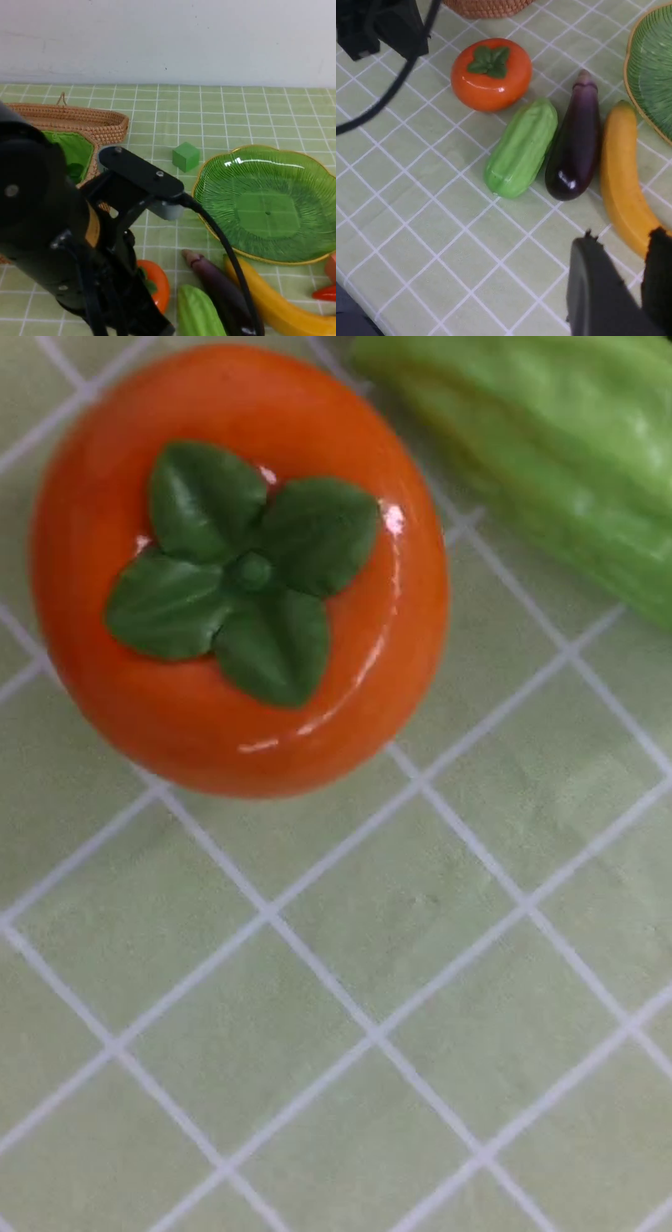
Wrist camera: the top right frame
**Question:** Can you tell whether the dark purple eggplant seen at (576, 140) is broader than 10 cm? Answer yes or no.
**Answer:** No.

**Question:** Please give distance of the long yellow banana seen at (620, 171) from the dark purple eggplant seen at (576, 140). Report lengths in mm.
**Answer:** Approx. 50 mm.

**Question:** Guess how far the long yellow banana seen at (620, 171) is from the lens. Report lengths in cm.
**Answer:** Approx. 44.5 cm.

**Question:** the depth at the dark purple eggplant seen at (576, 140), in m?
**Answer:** Approx. 0.463 m.

